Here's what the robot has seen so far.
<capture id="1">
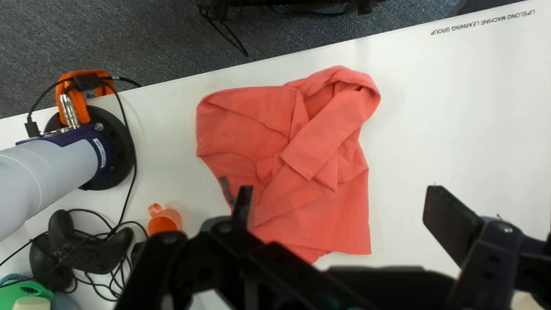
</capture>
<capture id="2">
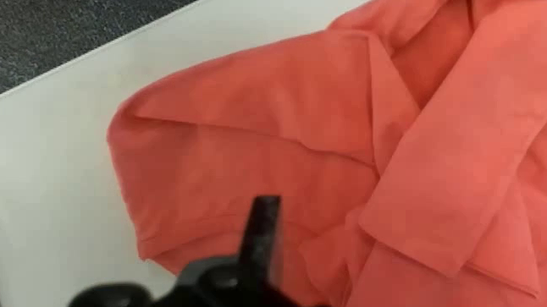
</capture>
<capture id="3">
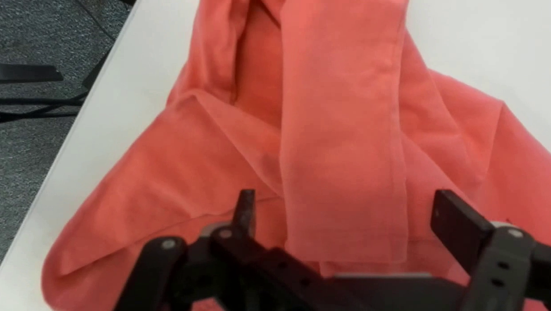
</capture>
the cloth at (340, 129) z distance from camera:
17.4 centimeters
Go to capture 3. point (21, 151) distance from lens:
100.1 centimeters
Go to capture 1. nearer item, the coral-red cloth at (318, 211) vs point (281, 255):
Point (281, 255)
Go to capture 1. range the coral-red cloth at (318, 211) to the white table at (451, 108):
29.5 centimeters
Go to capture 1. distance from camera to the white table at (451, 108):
54.7 centimeters
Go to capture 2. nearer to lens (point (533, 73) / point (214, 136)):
Point (533, 73)
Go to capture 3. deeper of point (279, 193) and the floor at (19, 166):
The floor at (19, 166)
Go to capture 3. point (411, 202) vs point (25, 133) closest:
Point (411, 202)
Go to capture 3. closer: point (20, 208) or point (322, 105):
Point (322, 105)
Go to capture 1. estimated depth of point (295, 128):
53.5 centimeters
